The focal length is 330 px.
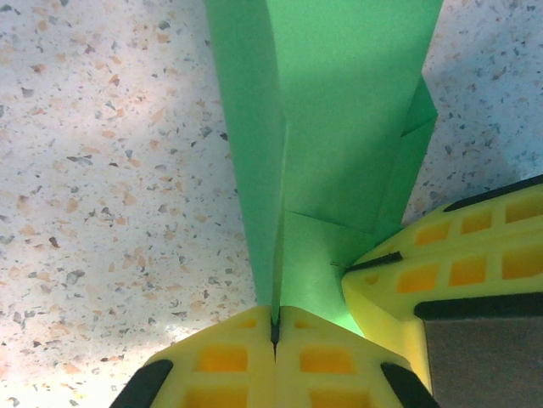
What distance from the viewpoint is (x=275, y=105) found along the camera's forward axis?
96mm

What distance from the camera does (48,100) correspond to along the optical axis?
0.304ft

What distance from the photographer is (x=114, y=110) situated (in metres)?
0.10

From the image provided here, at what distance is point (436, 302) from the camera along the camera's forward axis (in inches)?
2.77

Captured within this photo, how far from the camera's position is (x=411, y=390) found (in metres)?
0.06

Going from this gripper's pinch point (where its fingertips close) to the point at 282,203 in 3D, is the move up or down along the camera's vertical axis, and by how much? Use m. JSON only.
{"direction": "up", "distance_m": 0.034}

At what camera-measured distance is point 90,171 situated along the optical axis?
0.317ft

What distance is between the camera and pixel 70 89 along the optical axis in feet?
0.30

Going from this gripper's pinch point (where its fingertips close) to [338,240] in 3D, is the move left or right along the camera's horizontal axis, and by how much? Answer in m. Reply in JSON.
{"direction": "right", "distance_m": 0.021}

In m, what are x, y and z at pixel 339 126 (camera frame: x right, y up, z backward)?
(0.021, 0.024, -0.101)

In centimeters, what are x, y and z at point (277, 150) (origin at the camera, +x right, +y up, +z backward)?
(0.2, 1.6, -9.6)

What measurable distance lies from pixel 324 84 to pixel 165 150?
52 millimetres

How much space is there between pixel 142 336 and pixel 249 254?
0.142 feet

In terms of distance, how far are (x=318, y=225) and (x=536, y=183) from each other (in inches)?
2.34

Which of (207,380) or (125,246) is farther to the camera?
(125,246)

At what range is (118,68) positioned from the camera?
3.70 inches

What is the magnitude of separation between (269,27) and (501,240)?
0.266 feet

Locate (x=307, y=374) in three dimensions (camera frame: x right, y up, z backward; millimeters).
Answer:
(7, -31, -59)

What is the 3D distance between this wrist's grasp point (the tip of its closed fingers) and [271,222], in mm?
29

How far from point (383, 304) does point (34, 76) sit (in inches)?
4.42

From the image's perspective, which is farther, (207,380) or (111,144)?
(111,144)

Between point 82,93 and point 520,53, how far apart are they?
140 millimetres

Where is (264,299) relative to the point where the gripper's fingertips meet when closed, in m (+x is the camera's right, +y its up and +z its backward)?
(-0.004, 0.003, -0.013)

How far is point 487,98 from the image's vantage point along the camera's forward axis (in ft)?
0.36
